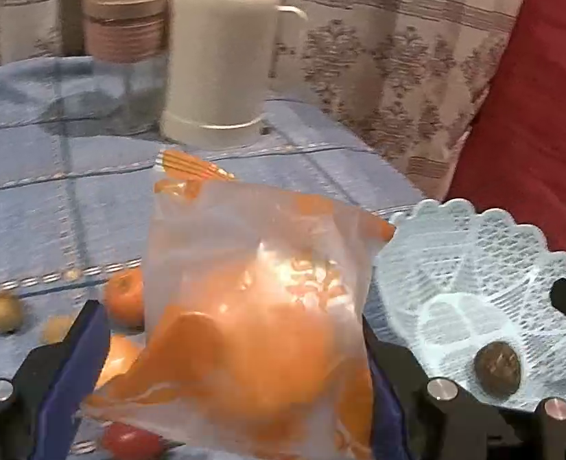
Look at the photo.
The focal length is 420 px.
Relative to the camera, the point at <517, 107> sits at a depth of 39in.
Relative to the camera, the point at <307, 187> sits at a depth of 16in.
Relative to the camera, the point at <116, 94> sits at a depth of 17in.
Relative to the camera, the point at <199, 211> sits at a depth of 4in.
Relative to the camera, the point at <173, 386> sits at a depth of 3in.
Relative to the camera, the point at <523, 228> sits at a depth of 14in.
